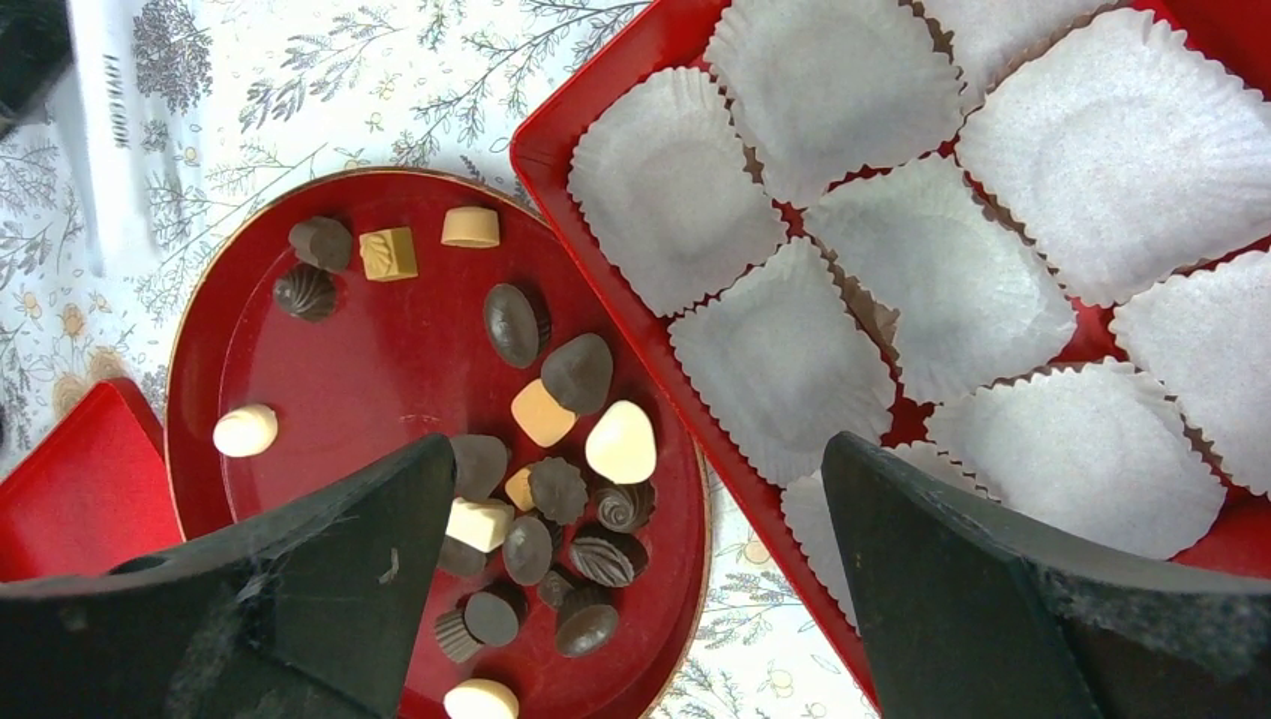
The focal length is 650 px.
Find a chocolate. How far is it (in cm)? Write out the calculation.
Pixel: (302, 288)
Endpoints: (297, 316), (314, 268)
Size in the image = √((314 − 297)² + (316 − 268)²) = 51 px
Actual size ≈ 2.5 cm
Distance = focal length × actual size ÷ size in the image = 650 × 2.5 ÷ 51 = 31.9 cm
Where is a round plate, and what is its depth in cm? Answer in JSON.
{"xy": [372, 378], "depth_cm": 32.9}
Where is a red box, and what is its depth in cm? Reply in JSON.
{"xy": [660, 44], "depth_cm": 22.8}
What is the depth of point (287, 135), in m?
0.33
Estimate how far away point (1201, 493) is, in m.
0.22
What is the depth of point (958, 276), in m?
0.23
